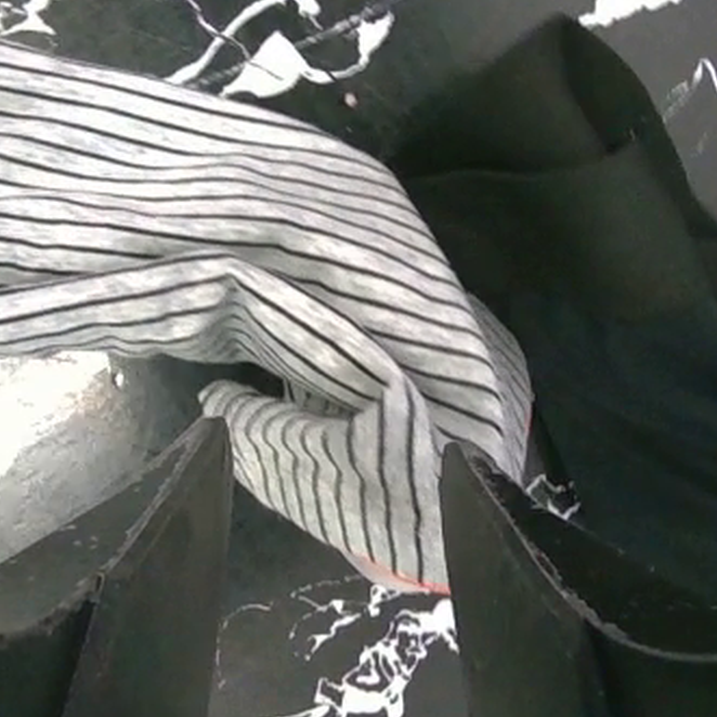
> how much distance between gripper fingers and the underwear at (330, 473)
31 millimeters
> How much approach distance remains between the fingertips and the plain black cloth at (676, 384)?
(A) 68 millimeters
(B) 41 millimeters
B
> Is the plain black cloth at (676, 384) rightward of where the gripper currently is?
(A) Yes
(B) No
A
